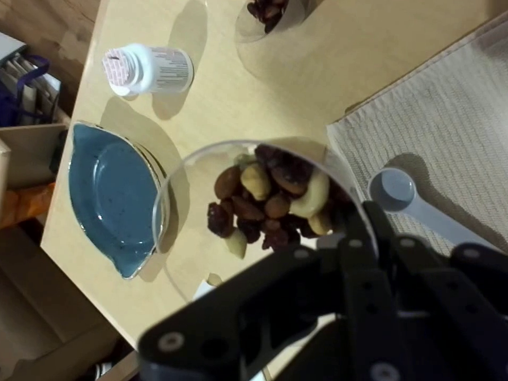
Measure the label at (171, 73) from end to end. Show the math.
Real size ≈ 4.4 cm
Endpoints: (169, 48), (173, 90)
Size in the image = √((173 − 169)² + (90 − 48)²) = 42 px
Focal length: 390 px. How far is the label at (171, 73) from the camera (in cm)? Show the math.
Distance from the camera = focal length × real size / size in the image = 390 × 4.4 / 42 = 40.9 cm
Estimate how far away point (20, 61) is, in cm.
153.8
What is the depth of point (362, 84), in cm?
36.6
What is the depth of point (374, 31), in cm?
35.1
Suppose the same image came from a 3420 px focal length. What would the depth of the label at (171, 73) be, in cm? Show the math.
Distance from the camera = focal length × real size / size in the image = 3420 × 4.4 / 42 = 358.3 cm
